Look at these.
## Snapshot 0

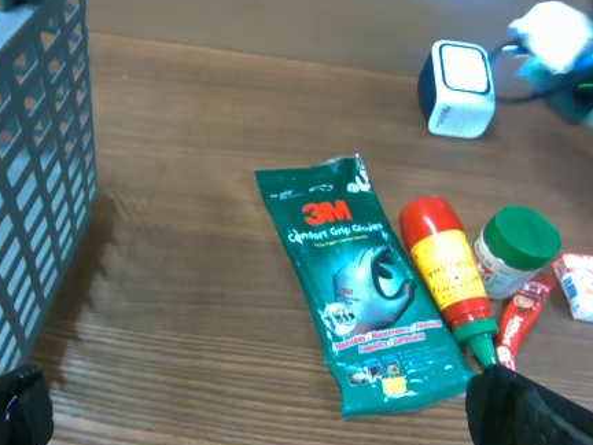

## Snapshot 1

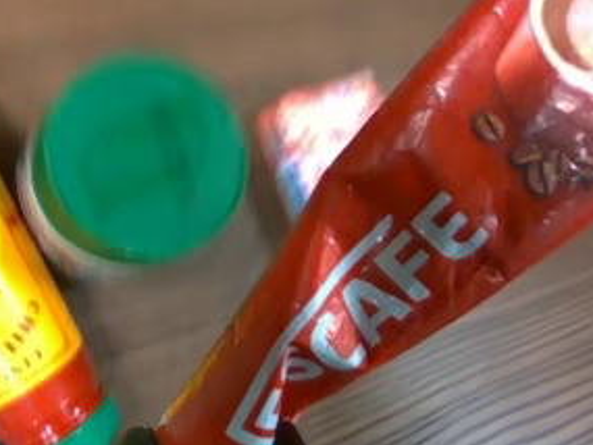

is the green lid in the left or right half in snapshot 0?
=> right
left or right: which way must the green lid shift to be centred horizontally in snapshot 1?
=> right
